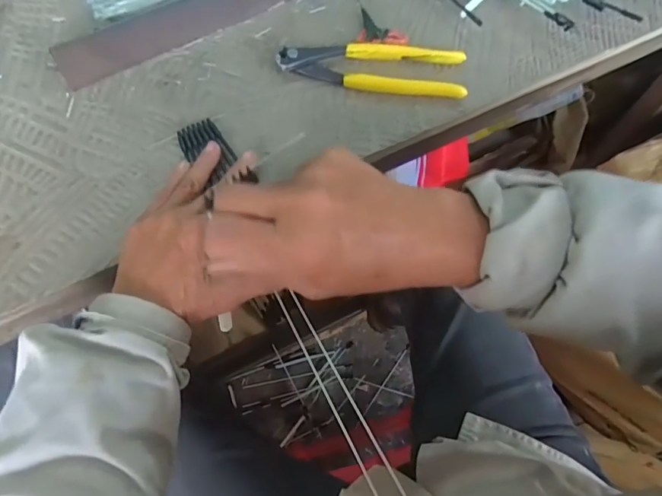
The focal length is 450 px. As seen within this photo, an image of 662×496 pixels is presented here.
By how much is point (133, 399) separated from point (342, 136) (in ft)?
0.808

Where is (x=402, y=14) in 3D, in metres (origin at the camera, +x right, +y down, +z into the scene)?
(0.070, -0.228, 0.438)

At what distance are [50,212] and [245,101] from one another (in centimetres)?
17.8

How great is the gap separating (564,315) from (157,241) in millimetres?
244

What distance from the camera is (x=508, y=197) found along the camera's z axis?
234 mm

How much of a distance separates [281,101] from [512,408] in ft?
1.274

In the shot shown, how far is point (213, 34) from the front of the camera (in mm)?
426

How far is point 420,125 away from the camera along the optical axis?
15.06 inches

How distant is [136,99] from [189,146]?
7.4cm

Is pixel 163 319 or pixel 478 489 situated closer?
pixel 163 319

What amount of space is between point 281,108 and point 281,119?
13mm

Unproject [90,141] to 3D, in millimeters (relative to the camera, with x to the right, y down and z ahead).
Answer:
(-199, -88, 370)

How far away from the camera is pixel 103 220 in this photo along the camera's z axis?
1.116 feet

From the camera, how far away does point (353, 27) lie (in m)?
0.430

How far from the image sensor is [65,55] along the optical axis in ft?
1.250

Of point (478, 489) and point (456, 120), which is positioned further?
point (456, 120)

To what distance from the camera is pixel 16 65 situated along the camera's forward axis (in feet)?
1.326

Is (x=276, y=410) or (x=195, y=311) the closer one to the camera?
(x=195, y=311)

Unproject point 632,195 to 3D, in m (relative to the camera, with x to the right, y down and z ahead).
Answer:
(0.148, -0.026, 0.220)

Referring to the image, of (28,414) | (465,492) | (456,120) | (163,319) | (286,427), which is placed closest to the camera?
(28,414)

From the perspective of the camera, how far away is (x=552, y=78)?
1.346ft

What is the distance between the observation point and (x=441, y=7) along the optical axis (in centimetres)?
44.3

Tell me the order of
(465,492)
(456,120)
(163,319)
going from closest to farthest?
(163,319)
(465,492)
(456,120)
